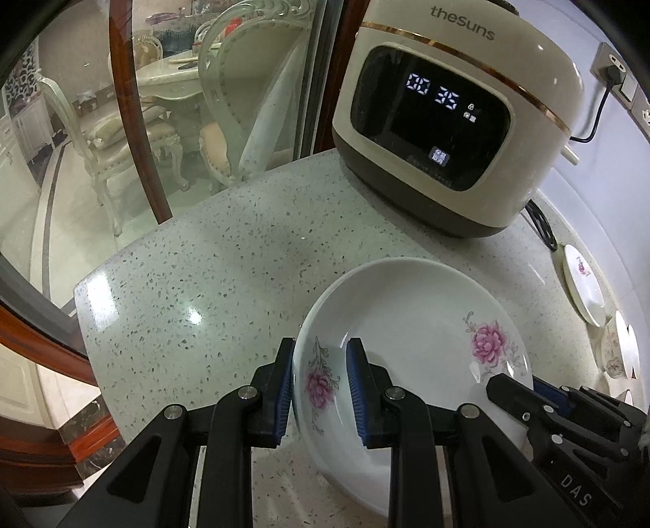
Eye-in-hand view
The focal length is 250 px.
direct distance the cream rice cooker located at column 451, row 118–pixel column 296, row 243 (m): 0.140
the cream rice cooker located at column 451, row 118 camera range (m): 0.118
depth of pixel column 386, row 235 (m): 0.202
